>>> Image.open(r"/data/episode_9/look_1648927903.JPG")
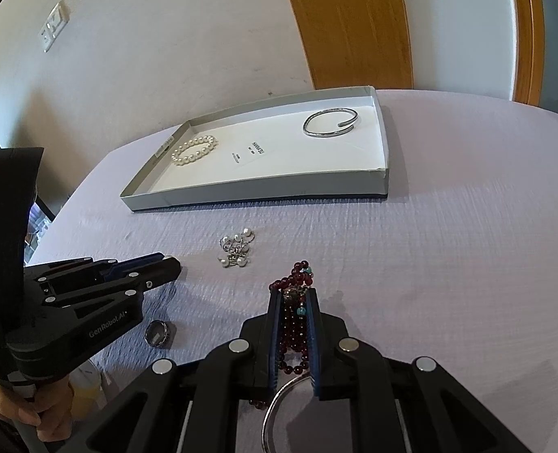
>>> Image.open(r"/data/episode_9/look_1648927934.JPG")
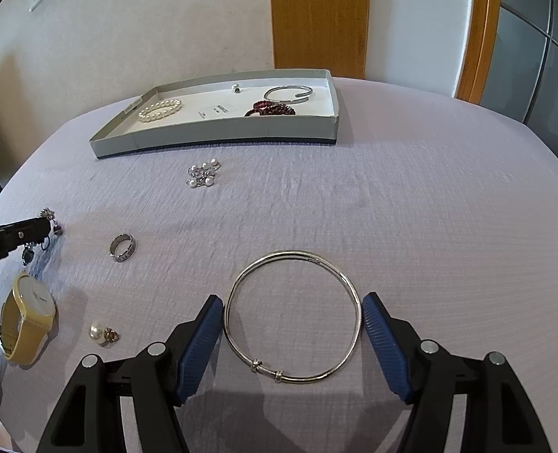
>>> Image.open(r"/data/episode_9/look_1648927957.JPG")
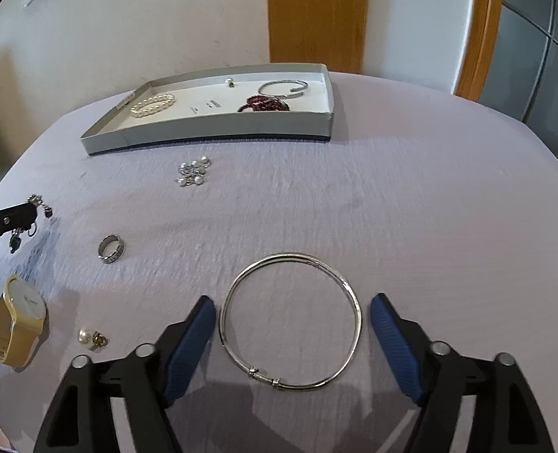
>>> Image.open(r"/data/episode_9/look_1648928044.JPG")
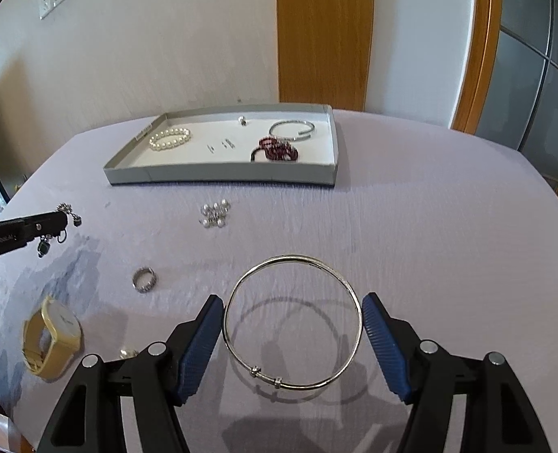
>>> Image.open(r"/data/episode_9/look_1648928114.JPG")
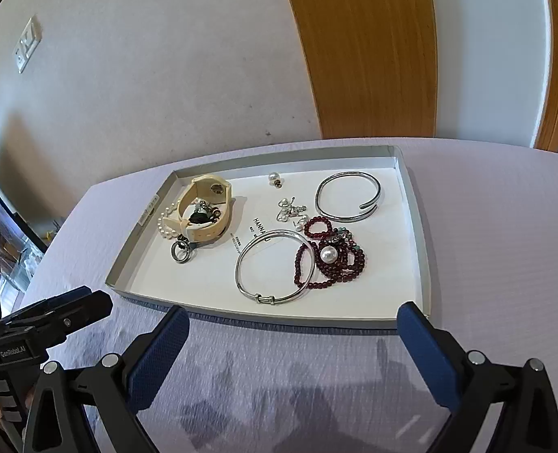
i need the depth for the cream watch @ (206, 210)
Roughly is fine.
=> Approx. 27 centimeters
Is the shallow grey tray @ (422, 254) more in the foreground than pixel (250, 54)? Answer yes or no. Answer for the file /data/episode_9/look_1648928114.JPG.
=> Yes
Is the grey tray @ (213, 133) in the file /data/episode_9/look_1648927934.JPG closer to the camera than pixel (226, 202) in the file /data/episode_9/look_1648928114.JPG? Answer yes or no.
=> Yes
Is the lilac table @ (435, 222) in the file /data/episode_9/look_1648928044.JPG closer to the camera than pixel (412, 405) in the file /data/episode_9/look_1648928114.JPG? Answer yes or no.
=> No
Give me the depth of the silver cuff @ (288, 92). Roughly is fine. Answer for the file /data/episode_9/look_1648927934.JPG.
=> Approx. 32 centimeters
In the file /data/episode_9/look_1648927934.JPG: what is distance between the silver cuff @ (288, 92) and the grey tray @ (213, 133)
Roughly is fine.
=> Approx. 16 centimeters
